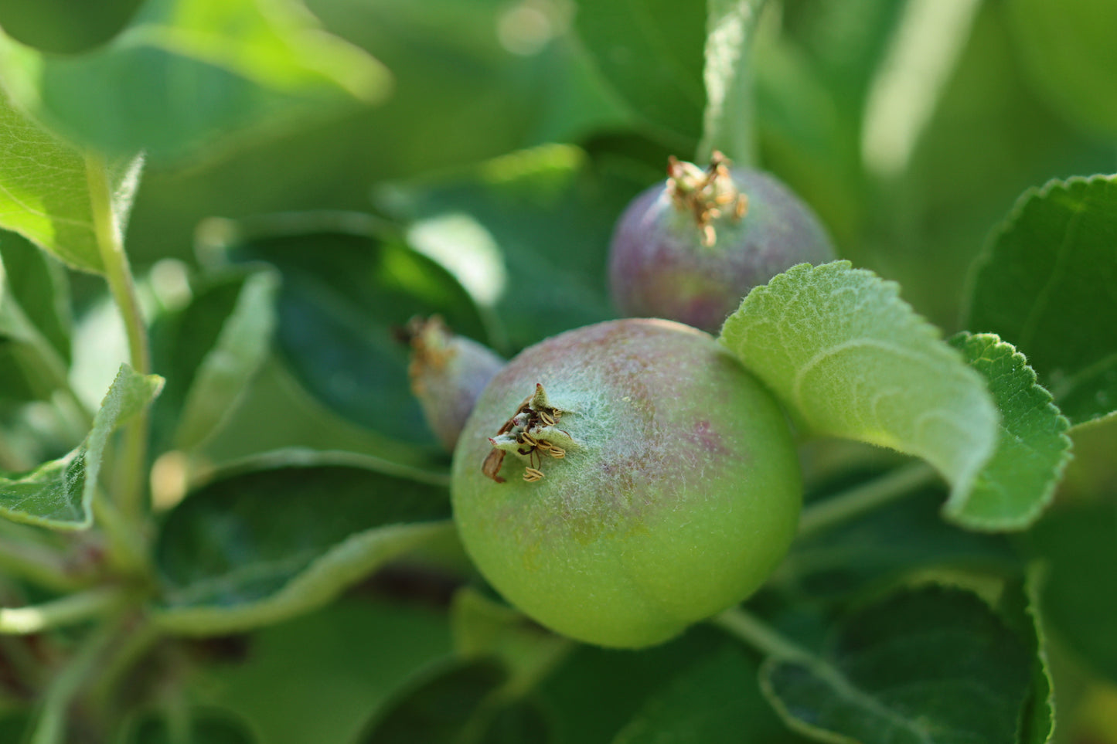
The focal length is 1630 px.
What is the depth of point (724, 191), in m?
0.146
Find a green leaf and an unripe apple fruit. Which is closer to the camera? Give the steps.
Green leaf: pixel (287, 538), depth ≈ 16.7 cm
Unripe apple fruit: pixel (625, 480), depth ≈ 13.0 cm
Comparison: 13.0 < 16.7
Answer: unripe apple fruit
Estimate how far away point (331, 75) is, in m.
0.141
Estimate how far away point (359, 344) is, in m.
0.185
